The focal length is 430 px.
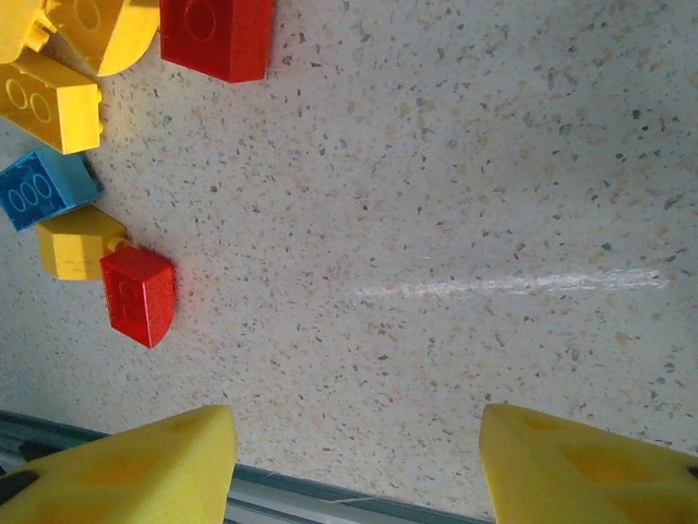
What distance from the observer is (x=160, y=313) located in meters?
0.234

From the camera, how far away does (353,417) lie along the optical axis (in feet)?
0.736

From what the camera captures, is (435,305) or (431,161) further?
(435,305)

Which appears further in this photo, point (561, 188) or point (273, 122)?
point (273, 122)

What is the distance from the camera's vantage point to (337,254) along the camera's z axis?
183 mm

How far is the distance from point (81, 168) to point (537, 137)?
21.9 cm

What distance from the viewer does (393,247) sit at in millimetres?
170

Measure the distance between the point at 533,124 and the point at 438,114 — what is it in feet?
0.098

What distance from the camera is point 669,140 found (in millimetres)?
117

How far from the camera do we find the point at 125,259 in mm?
225

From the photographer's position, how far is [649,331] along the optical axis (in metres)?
0.141

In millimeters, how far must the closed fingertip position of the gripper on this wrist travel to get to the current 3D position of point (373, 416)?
131

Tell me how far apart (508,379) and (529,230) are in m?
0.065

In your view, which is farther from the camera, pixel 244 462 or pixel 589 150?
pixel 244 462

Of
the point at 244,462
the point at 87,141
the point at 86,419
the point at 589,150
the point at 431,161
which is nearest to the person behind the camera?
the point at 589,150

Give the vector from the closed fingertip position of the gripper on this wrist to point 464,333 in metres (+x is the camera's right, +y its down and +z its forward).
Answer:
(0.045, -0.007, 0.080)

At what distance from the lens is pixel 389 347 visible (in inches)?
7.59

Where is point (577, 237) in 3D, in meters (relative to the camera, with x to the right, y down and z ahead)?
(0.074, -0.009, 0.138)

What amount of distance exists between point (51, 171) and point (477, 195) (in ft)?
0.669

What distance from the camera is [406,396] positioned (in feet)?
0.661

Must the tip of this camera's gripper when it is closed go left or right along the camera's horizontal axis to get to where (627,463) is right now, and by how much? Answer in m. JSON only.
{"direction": "right", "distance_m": 0.043}

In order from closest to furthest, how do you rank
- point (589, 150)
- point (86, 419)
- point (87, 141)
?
1. point (589, 150)
2. point (87, 141)
3. point (86, 419)

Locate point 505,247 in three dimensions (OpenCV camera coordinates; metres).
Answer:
(0.054, -0.007, 0.150)

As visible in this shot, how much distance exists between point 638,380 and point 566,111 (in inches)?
3.82

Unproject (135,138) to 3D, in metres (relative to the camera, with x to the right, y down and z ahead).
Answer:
(-0.105, -0.062, 0.206)

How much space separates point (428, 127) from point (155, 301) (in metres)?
0.168

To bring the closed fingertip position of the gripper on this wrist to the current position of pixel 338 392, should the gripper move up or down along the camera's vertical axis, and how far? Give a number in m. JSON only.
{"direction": "down", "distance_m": 0.031}
